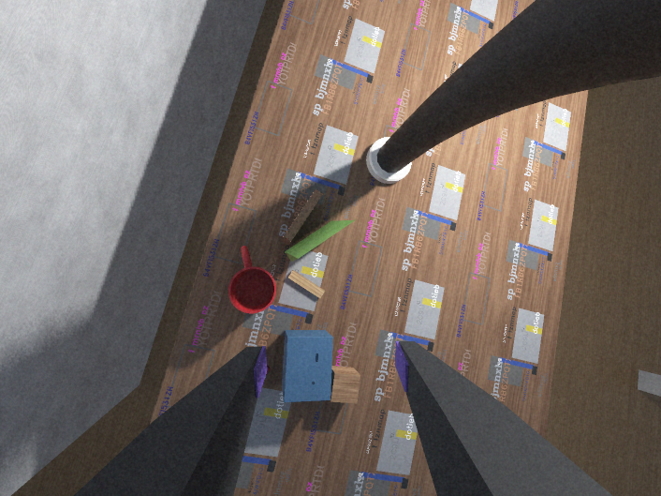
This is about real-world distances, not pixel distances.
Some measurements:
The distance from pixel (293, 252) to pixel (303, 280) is 7.2 centimetres.
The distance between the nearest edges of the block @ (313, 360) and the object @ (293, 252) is 12.0 centimetres.
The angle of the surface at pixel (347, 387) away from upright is 90 deg.
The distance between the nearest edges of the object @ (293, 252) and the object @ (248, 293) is 4.4 centimetres.
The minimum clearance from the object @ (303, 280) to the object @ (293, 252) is 1.4 centimetres.
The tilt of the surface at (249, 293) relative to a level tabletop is 0 deg.
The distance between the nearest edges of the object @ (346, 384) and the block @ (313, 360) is 0.7 centimetres.
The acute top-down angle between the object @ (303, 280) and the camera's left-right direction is 33 deg.
